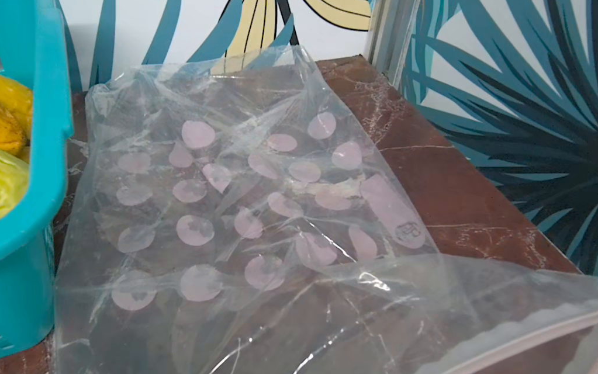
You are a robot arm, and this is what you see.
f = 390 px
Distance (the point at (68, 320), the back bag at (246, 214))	0.130 metres
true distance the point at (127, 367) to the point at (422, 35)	0.422 metres
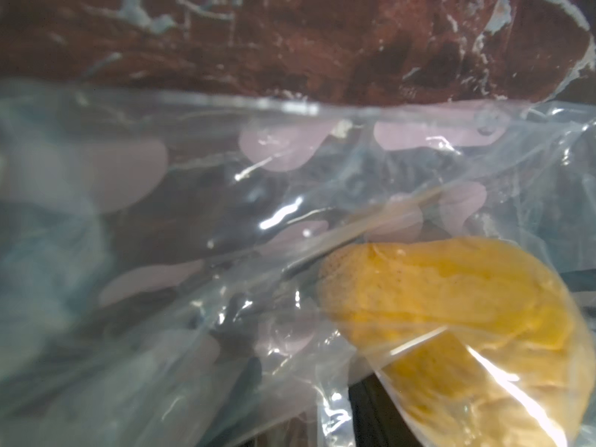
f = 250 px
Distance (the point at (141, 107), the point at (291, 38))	0.045 metres
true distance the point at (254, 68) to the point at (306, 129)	0.022 metres
